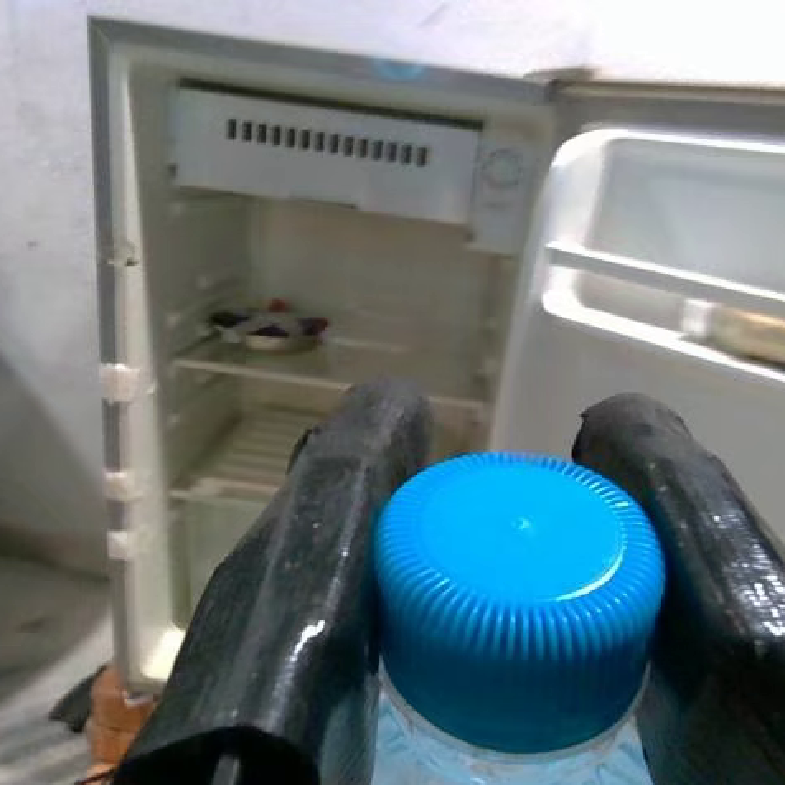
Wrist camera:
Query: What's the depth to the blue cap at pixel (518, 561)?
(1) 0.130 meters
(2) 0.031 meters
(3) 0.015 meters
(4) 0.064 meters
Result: 4
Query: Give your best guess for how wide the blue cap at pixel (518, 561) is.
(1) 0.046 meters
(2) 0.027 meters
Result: 2
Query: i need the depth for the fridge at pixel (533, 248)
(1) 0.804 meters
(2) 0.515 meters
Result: 2
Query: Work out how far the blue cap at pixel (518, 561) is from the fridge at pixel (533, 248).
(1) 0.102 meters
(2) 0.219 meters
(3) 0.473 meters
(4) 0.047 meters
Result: 3
